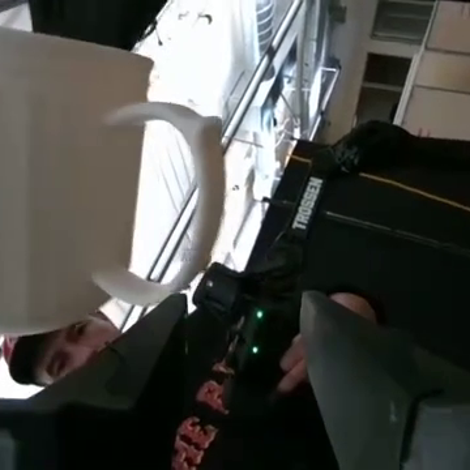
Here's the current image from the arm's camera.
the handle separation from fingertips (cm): 5.0
